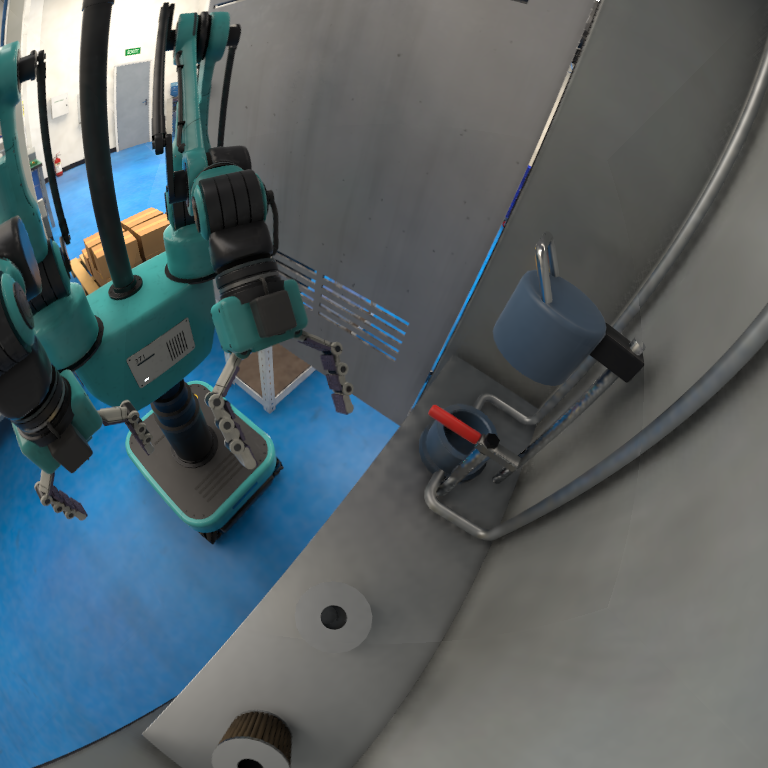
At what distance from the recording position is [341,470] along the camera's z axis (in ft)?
4.750

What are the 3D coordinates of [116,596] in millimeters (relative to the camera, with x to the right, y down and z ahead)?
(-1071, 851, 816)

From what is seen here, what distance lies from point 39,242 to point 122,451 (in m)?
1.283

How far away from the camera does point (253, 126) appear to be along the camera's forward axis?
1.802 ft

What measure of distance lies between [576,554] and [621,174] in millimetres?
459

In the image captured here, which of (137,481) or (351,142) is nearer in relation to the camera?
(351,142)

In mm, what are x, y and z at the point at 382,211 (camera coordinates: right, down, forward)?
(-3, -317, 552)

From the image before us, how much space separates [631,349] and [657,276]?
15.0 cm

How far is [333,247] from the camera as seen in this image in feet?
2.177

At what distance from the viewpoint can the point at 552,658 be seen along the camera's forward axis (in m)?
0.151

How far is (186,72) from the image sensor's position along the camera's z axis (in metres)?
0.249

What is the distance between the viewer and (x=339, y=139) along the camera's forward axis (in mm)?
493

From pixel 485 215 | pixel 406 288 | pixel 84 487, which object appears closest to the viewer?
pixel 485 215

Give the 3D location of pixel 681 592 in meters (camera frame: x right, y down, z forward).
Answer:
(0.156, 0.109, 0.097)

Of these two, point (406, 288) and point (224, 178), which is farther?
point (406, 288)

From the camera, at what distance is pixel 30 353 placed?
0.138 meters

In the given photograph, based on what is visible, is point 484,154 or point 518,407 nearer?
point 484,154

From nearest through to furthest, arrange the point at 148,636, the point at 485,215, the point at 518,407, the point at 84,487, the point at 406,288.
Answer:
the point at 485,215
the point at 518,407
the point at 406,288
the point at 148,636
the point at 84,487

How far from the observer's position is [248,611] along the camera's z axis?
0.972 metres

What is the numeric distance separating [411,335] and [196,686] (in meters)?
0.710

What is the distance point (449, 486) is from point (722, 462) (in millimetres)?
334

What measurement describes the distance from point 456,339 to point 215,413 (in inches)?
18.60

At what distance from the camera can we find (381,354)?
2.578ft
